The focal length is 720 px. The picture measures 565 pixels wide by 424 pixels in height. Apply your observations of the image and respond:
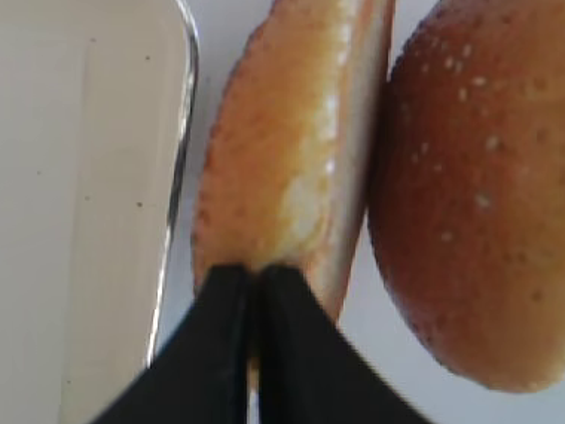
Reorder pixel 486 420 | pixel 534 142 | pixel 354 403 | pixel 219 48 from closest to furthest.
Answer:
pixel 354 403 < pixel 534 142 < pixel 219 48 < pixel 486 420

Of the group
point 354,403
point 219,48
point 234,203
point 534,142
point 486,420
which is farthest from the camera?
point 486,420

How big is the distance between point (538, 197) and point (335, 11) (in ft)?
0.159

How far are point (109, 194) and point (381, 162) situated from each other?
0.092m

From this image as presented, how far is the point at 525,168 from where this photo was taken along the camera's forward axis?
0.130 meters

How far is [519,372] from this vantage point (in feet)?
0.459

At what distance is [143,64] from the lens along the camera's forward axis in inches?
8.22

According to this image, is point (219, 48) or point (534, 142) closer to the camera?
point (534, 142)

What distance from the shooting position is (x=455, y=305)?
0.145 meters

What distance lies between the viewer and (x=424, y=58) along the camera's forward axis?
0.155 m

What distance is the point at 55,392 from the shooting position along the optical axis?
22.8 cm

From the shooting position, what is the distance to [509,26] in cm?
13.8

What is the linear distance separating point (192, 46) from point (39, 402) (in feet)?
0.392

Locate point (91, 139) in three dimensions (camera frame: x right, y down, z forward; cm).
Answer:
(-5.7, -2.2, 21.2)

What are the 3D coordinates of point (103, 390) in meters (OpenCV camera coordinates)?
(-0.056, 0.055, 0.229)

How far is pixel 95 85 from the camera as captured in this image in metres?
0.209

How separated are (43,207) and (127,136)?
0.033 metres

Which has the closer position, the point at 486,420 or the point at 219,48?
the point at 219,48

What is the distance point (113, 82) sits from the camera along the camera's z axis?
0.687 feet

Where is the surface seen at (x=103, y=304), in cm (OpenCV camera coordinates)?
(-5.5, 2.8, 22.3)

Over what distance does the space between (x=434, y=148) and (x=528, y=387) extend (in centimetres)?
4.9

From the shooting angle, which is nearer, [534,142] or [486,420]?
[534,142]

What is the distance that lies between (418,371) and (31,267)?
0.123 m
